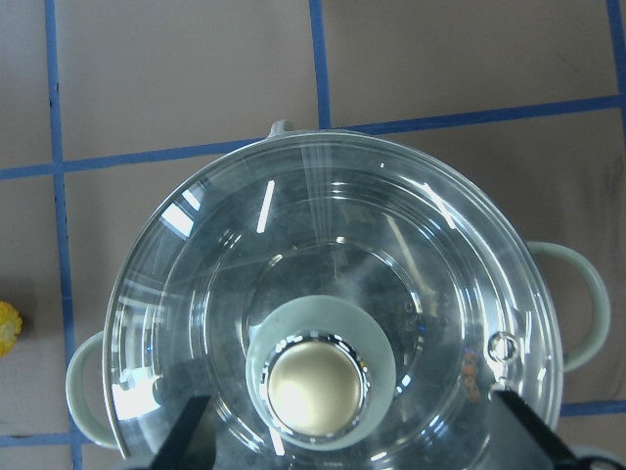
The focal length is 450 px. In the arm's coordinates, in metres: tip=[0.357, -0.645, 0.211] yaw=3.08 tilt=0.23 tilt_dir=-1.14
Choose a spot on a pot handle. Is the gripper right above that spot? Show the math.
Pot handle: pixel (577, 357)
Going straight down, the gripper lands at: (351, 389)
Gap right in the image ~ 0.118 m
Gap up in the image ~ -0.001 m
Image right, in the arm's axes = (cos(yaw), sin(yaw)) = (cos(3.08), sin(3.08)) = (-0.998, 0.062)
Image up, in the arm's axes = (-sin(yaw), cos(yaw)) = (-0.062, -0.998)
Move = gap right * image right + gap up * image up = 0.118 * (-0.998, 0.062) + (-0.001) * (-0.062, -0.998) = (-0.118, 0.008) m
Goal = tip + move = (0.357, -0.645) + (-0.118, 0.008) = (0.239, -0.637) m
Distance to move = sqrt((-0.118)**2 + 0.008**2) = 0.118 m
Lined up (within 0.02 m)? 0.118 >= 0.02, so no
